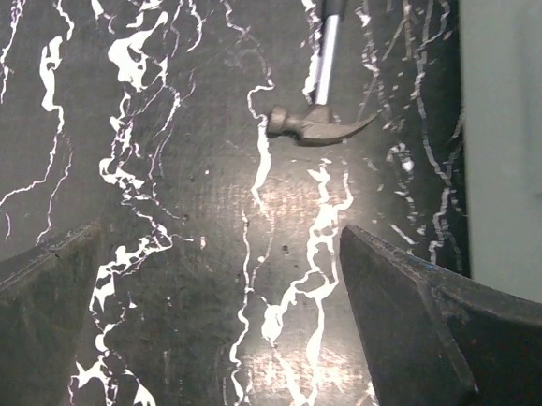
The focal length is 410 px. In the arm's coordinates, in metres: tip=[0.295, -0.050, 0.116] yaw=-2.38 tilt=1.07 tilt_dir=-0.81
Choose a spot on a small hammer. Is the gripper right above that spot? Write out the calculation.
Small hammer: pixel (314, 127)
Where the gripper would land: (221, 246)
Offset right in the image ≈ 0.056 m
Offset up in the image ≈ 0.071 m
Image right, in the arm's axes = (cos(yaw), sin(yaw)) = (cos(-2.38), sin(-2.38)) = (-0.724, -0.690)
Image up, in the arm's axes = (-sin(yaw), cos(yaw)) = (0.690, -0.724)
Move = offset right × image right + offset up × image up = 0.056 × (-0.724, -0.690) + 0.071 × (0.690, -0.724) = (0.008, -0.090) m
New position = tip + move = (0.295, -0.050) + (0.008, -0.090) = (0.303, -0.140) m
Distance to move = √(0.008² + (-0.090)²) = 0.090 m
Lined up (within 0.02 m)? 0.090 ≥ 0.02, so no
